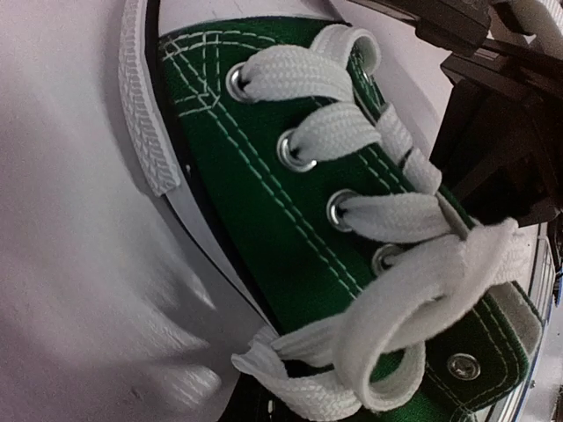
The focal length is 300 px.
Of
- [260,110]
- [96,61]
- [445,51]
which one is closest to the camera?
[260,110]

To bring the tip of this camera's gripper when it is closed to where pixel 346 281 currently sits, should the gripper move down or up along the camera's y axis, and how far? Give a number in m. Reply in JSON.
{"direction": "up", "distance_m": 0.034}

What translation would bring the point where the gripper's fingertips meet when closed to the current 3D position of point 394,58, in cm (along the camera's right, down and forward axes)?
(7.6, -14.5, 7.0)

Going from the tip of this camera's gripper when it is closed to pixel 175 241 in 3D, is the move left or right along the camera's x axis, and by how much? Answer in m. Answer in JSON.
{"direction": "left", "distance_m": 0.031}

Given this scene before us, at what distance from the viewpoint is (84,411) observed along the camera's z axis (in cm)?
6.6

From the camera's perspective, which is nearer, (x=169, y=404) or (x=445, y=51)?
(x=169, y=404)

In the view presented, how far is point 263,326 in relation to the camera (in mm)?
98

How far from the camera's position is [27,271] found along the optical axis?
0.218 feet

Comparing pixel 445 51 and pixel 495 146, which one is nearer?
pixel 495 146

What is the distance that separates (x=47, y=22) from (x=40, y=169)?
0.058 meters

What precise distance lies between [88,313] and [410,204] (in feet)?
0.302

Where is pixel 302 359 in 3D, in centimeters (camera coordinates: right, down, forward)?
(0.7, 3.9, 6.9)

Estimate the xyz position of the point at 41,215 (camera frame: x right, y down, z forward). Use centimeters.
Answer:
(-6.9, 0.3, 7.1)

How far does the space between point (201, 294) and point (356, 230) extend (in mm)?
54

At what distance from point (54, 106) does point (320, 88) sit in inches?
3.26

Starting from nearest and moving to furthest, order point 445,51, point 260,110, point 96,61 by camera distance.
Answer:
1. point 260,110
2. point 96,61
3. point 445,51

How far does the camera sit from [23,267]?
66 millimetres

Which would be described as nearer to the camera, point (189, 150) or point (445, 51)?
point (189, 150)

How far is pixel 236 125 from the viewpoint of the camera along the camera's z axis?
2.51 inches

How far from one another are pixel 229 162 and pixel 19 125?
7.3 cm

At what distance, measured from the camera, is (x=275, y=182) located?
0.065 metres

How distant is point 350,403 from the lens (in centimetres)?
5.8

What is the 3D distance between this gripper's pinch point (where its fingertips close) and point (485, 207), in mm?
101

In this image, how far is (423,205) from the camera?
2.42 inches

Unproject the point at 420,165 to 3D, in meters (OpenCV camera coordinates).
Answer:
(0.034, -0.009, 0.064)

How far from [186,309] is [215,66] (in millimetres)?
71

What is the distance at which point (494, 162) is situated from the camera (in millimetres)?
93
